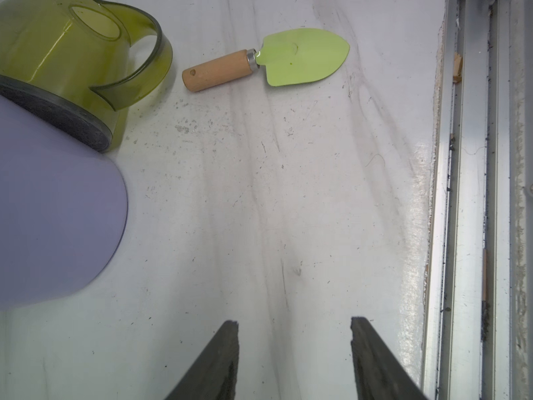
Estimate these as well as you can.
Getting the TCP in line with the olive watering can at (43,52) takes 20.3 centimetres to the left and 10.7 centimetres up.
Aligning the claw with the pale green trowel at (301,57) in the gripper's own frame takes 1.7 centimetres to the right and 10.8 centimetres up.
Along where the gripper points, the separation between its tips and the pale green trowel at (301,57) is 21.6 centimetres.
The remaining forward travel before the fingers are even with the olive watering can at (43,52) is 15.8 centimetres.
